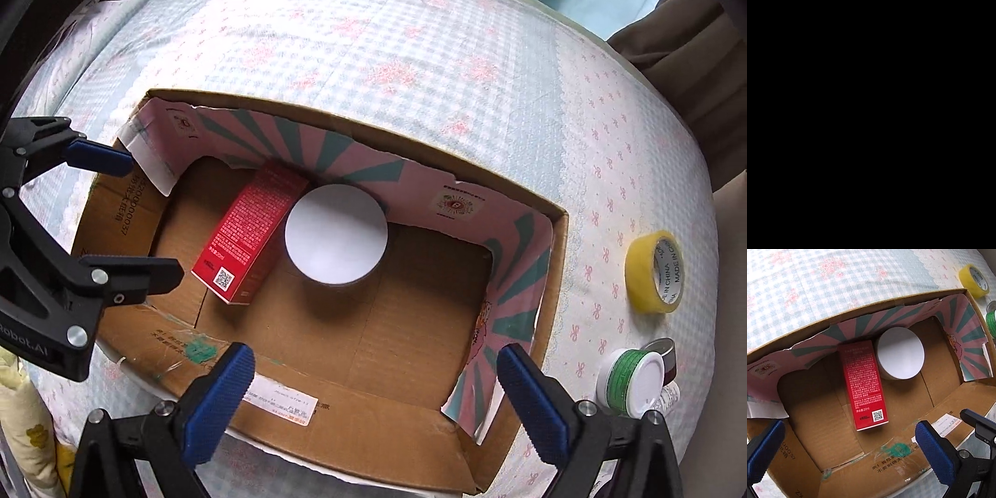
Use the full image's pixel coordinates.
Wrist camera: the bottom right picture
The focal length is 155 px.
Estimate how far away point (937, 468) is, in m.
0.07
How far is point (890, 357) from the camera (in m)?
0.18
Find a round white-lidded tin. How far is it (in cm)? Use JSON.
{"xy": [899, 354], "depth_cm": 18.4}
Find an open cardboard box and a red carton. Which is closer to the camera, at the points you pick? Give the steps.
Open cardboard box: at (901, 464), depth ≈ 14.3 cm
Red carton: at (865, 384), depth ≈ 17.7 cm
Compare the depths: 14.3 < 17.7
Closer: open cardboard box
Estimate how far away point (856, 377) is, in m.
0.18
